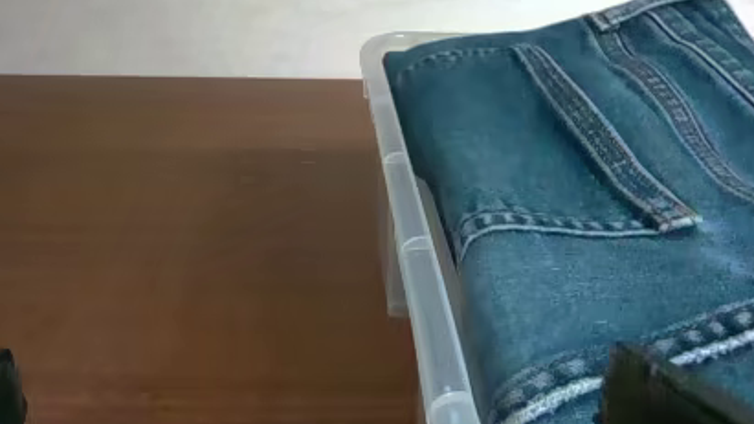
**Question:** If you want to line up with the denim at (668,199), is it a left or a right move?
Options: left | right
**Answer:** right

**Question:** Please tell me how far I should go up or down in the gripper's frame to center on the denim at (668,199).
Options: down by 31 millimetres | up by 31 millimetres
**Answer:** down by 31 millimetres

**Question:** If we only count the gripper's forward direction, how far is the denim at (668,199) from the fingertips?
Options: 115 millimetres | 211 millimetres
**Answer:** 115 millimetres

